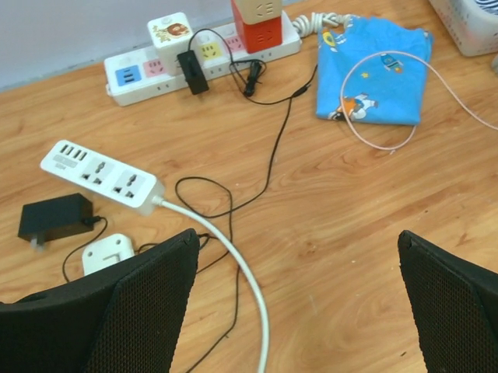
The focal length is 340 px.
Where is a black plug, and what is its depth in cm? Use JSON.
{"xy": [57, 217], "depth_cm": 40.5}
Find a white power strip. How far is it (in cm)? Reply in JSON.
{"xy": [139, 79], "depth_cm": 49.8}
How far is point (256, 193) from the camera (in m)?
0.454
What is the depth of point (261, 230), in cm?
43.1
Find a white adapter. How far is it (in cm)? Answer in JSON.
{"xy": [109, 178], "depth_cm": 42.8}
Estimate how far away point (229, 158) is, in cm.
47.6
